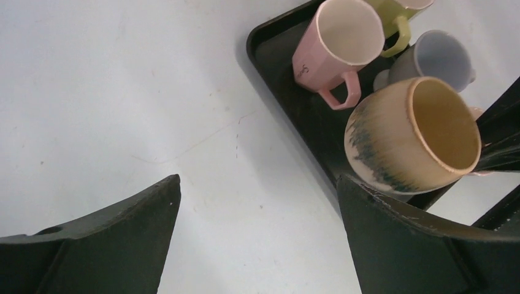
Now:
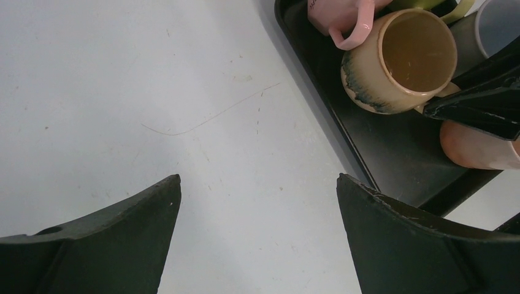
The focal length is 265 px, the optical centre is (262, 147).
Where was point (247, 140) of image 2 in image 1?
[228, 164]
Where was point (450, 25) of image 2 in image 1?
[396, 55]
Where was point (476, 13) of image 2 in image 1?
[414, 46]
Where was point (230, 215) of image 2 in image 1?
[215, 234]
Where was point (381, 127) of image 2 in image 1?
hidden
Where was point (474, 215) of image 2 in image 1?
hidden
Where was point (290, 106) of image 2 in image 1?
[265, 132]
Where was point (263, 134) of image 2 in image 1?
[243, 158]
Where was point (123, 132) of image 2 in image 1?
[113, 163]
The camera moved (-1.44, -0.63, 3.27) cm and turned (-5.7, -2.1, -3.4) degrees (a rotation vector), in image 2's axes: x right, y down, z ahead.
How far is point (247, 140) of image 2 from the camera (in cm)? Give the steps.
In image 1: (228, 164)
Lens distortion: small
Without the rotation = (228, 164) rotated by (5.7, 2.1, 3.4) degrees = (238, 136)
Parallax in x = 238 − 247 = -9 px, too small to triangulate
Depth by eye ≈ 30.9 cm
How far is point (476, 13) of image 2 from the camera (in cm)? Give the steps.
In image 1: (414, 46)
Lens distortion: small
Without the rotation = (414, 46) rotated by (5.7, 2.1, 3.4) degrees = (441, 22)
Parallax in x = 441 − 476 = -35 px
Pixels from centre = 441 − 262 = 179 px
Depth = (focal length × move right − pixels from centre × move ahead) ÷ parallax = (265 × (-1.44) − 179 × 3.27) ÷ (-35) = (-381.6 − 585.33) ÷ (-35) = -966.93 ÷ (-35) = 27.6 cm
